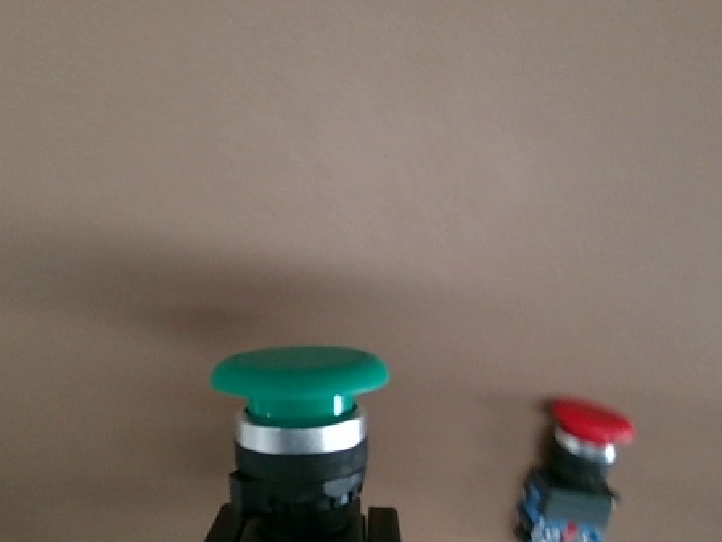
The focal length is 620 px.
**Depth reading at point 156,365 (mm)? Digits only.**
295

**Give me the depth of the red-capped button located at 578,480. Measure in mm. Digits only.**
293

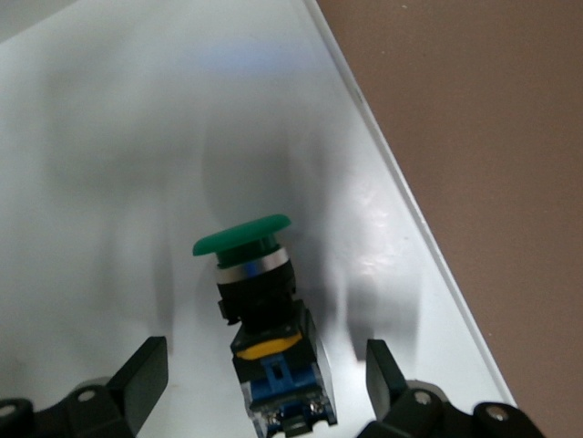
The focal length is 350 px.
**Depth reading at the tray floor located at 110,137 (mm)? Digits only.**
161

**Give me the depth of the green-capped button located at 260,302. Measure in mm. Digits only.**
129

